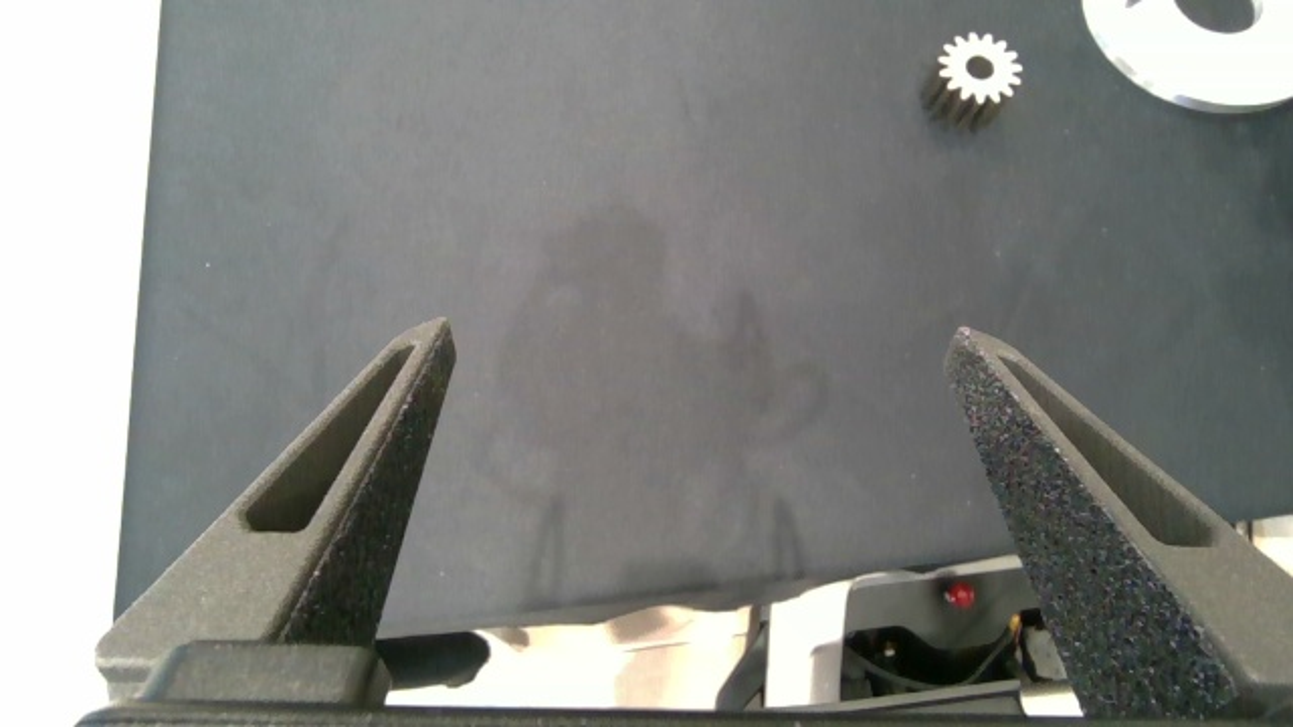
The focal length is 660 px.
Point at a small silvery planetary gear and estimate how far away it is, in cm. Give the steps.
Pixel: (976, 73)
Edges: (938, 63), (1009, 98)
Size in the image = sqrt((1009 - 938)^2 + (98 - 63)^2) = 79 px
Actual size: about 4.0 cm
Depth = focal length * actual size / size in the image = 660 * 4.0 / 79 = 33.4 cm
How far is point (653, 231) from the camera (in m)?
0.342
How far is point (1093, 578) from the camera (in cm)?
8.3
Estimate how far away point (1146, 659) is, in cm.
7.4
